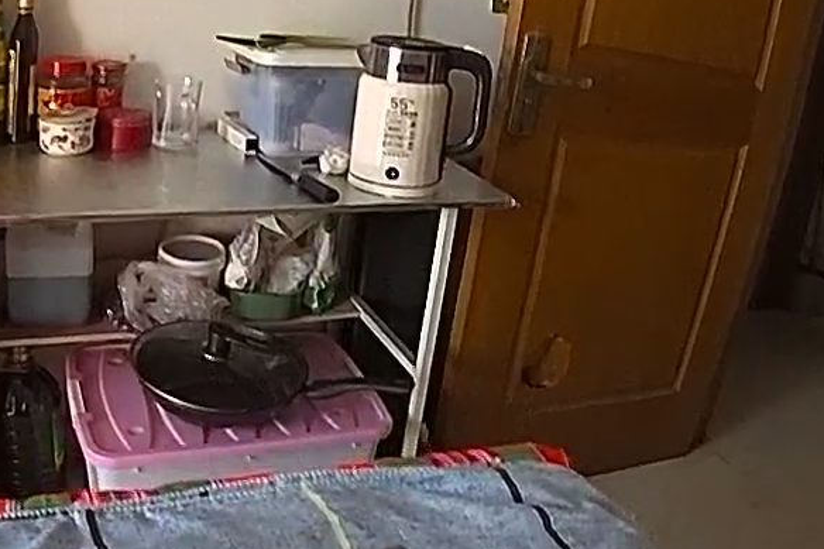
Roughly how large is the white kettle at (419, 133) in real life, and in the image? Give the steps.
Actual span ~ 23.2 cm
Endpoints: (415, 190), (428, 41)
Apparent span = sqrt((428 - 415)**2 + (190 - 41)**2) = 150 px
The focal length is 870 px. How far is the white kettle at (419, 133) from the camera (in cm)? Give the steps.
Distance = focal length * actual span / apparent span = 870 * 23.2 / 150 = 134.6 cm
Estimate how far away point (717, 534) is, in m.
1.886
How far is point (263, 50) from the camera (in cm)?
134.5
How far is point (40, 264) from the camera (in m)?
1.434
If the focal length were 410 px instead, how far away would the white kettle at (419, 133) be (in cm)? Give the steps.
Distance = focal length * actual span / apparent span = 410 * 23.2 / 150 = 63.4 cm
